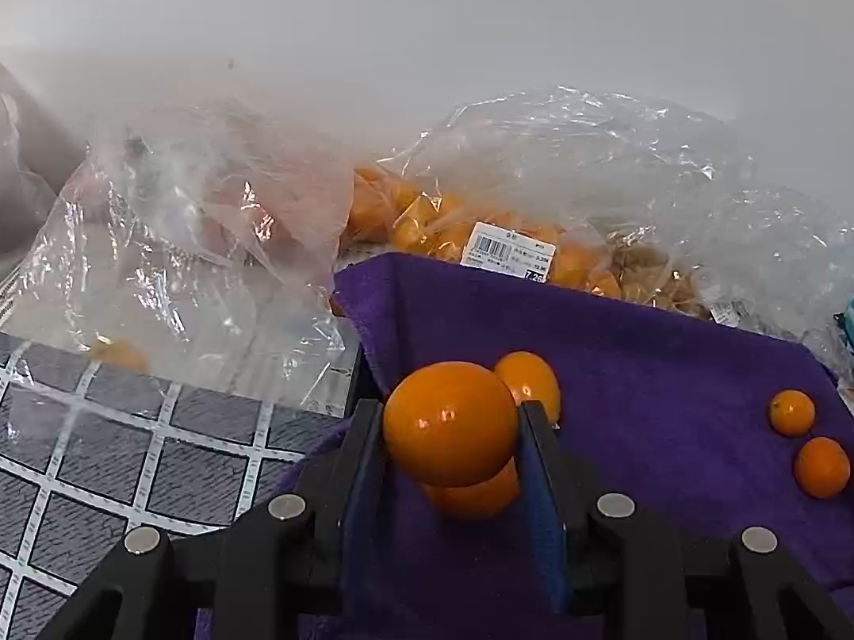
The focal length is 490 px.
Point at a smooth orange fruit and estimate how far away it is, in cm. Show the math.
Position in the image: (449, 420)
Endpoints: (383, 424), (516, 424)
Size in the image = 516 − 383 = 133 px
True size ≈ 3.0 cm
Depth = focal length × true size / size in the image = 490 × 3.0 / 133 = 11.1 cm
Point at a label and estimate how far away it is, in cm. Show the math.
Position in the image: (494, 249)
Endpoints: (468, 242), (550, 263)
Size in the image = √((550 − 468)² + (263 − 242)²) = 85 px
True size ≈ 5.7 cm
Depth = focal length × true size / size in the image = 490 × 5.7 / 85 = 32.9 cm
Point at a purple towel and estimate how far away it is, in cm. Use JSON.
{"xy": [449, 621], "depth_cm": 14.1}
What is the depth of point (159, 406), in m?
0.18
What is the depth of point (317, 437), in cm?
19.4
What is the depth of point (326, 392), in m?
0.19
